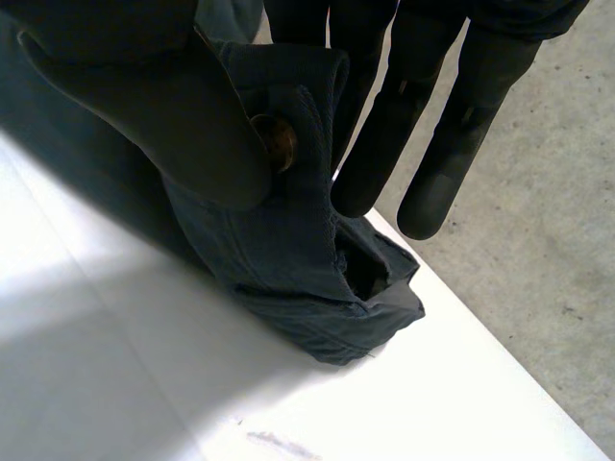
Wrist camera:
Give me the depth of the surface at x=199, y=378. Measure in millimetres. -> 164 millimetres
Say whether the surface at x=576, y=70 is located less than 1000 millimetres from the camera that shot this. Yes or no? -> Yes
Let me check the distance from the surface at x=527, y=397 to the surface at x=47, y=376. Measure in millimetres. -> 537 millimetres
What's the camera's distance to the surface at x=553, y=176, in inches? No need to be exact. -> 21 inches
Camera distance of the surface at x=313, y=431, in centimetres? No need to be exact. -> 19 centimetres
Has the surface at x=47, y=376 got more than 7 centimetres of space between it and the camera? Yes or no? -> Yes
